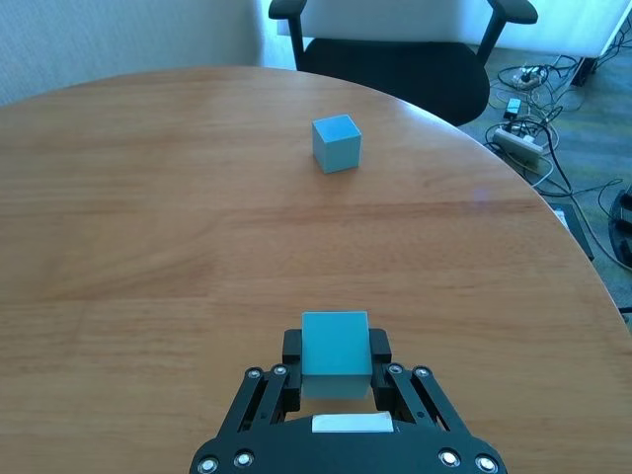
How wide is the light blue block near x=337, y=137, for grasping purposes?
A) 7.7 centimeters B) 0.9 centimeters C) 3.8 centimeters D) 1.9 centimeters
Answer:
C)
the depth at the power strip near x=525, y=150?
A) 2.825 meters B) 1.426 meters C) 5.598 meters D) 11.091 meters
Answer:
B)
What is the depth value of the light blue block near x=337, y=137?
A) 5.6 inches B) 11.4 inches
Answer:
B)
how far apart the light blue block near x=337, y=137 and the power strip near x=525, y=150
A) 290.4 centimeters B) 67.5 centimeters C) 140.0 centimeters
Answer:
C)
